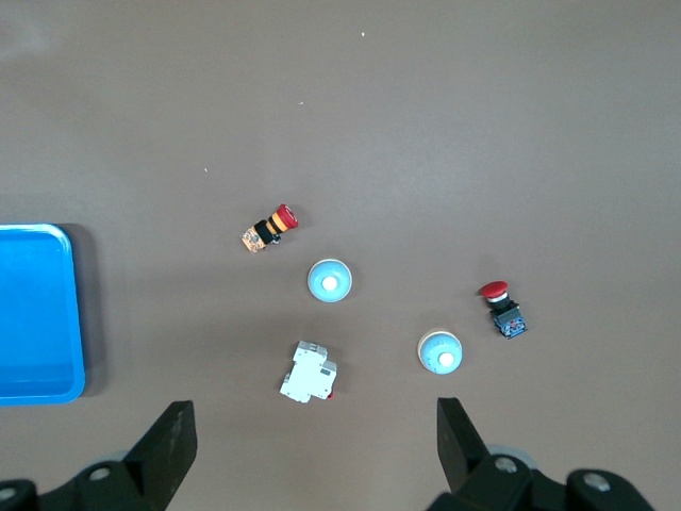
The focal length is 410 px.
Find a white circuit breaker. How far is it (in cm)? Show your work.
Location: (309, 372)
Opposite edges: (301, 402), (323, 347)
Span in pixels = sqrt((323 - 301)**2 + (402 - 347)**2) = 59 px
True span ~ 8.4 cm
Distance = focal length * true span / span in pixels = 410 * 8.4 / 59 = 58.4 cm
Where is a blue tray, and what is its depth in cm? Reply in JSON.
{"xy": [37, 315], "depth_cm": 61.3}
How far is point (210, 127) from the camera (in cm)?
58.5
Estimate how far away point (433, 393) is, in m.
0.627
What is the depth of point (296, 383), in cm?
58.7
